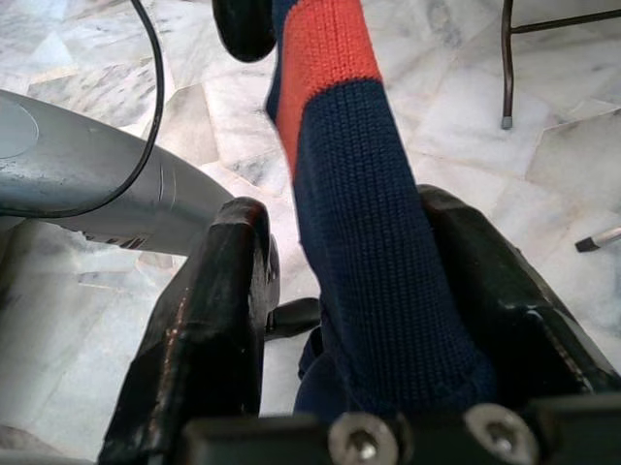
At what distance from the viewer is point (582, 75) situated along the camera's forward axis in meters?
0.963

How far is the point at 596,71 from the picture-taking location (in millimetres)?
963

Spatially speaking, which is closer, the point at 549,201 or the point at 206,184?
the point at 206,184

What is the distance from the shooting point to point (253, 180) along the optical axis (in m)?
0.945

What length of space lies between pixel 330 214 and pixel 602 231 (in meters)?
0.927

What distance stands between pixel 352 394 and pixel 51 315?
1.045 metres

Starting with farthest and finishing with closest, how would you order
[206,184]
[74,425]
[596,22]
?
1. [596,22]
2. [74,425]
3. [206,184]

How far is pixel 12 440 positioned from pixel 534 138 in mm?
1314

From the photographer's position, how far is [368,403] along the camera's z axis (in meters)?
0.061

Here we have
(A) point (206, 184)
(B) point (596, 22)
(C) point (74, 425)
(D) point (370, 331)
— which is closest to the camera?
(D) point (370, 331)

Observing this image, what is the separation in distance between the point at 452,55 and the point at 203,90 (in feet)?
2.357

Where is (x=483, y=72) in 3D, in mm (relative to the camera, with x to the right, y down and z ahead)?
(459, -419, 1042)

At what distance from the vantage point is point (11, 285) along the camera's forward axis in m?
0.940

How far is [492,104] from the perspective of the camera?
3.206ft

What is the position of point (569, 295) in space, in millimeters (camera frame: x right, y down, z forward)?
(489, 132, 739)

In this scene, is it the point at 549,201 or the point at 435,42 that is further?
the point at 435,42

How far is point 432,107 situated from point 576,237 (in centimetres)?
46.7

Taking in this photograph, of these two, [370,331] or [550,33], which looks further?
[550,33]

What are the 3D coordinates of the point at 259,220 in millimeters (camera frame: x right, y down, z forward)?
(-12, -2, 83)

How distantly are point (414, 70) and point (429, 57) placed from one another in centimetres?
6.5

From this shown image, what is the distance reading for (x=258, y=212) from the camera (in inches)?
3.41

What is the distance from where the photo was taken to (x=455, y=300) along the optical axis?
66mm

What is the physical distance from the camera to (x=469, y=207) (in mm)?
77
